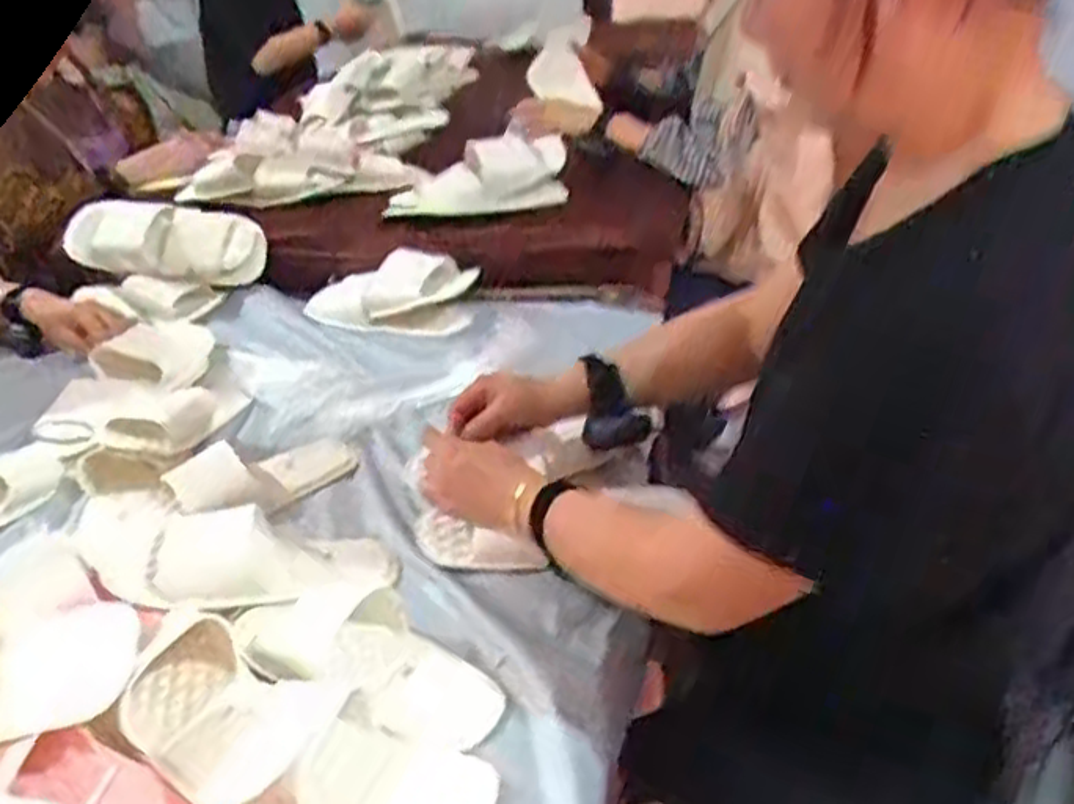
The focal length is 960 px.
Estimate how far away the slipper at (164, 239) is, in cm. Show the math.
Edges: (64, 230), (267, 254)
Real size across the view ≈ 29.4 cm
Size in pixels = √((267 - 64)² + (254 - 230)²) = 204 px
Depth = focal length × real size / size in pixels = 960 × 29.4 / 204 = 138.4 cm
